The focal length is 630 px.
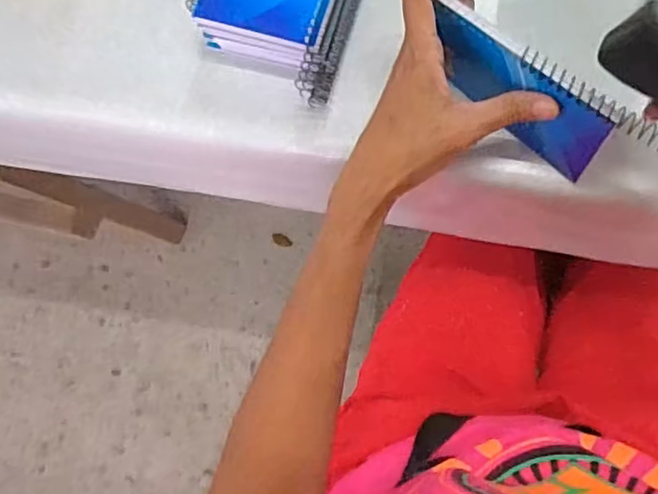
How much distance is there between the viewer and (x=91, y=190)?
109.6 centimetres

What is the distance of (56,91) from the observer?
46.0 cm

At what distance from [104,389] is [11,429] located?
15.2 cm

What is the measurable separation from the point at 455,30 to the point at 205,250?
91.0cm

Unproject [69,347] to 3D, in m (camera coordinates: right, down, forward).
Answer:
(-0.447, 0.173, 1.212)

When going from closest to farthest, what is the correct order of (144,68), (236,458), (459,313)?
(236,458) → (144,68) → (459,313)

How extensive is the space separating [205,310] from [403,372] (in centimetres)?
74.3

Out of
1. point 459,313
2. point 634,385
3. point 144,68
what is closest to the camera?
point 144,68

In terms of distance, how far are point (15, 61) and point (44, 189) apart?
60.6 cm

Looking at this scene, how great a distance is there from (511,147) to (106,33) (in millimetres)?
294

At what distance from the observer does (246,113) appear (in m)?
0.44

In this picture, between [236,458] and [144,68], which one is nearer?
[236,458]

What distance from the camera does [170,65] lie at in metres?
0.45

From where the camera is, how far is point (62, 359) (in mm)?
1209

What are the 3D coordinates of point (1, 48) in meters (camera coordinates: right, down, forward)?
(-0.222, -0.140, 0.470)

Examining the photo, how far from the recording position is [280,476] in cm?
36.1

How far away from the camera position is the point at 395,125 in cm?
36.2

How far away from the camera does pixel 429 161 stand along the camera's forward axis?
0.36 m

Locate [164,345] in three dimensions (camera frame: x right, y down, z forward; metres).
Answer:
(-0.290, 0.176, 1.227)

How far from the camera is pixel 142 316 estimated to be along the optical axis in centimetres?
122.2

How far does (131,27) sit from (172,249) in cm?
79.0

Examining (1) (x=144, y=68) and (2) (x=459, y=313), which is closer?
(1) (x=144, y=68)
